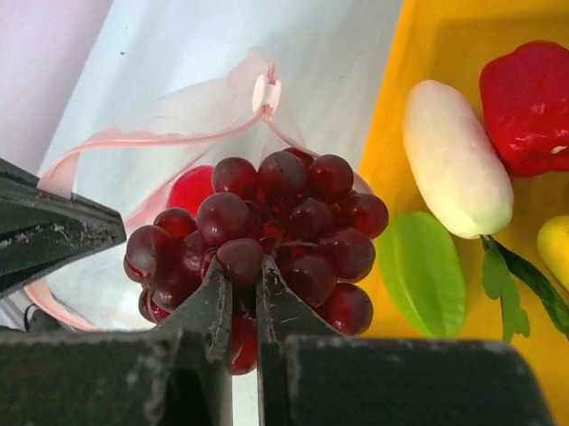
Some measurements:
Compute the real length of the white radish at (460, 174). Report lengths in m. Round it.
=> 0.13 m
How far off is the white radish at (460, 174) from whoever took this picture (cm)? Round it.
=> 27 cm
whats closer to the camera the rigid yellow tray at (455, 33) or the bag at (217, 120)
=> the rigid yellow tray
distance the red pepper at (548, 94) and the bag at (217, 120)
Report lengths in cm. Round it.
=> 32 cm
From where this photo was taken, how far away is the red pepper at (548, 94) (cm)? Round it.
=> 25 cm
